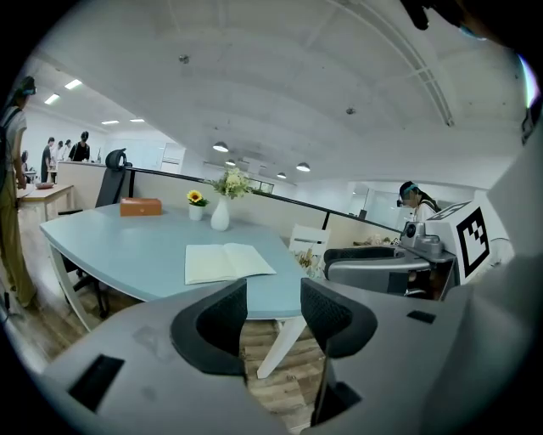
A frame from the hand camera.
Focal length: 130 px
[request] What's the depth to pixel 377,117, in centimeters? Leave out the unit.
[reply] 213.4
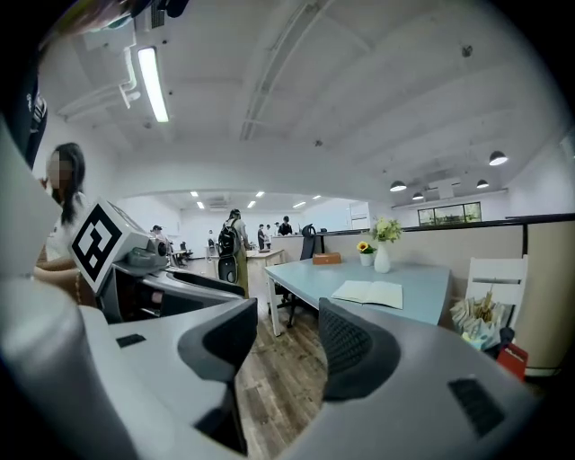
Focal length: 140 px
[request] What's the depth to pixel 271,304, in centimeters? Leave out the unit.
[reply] 118.0
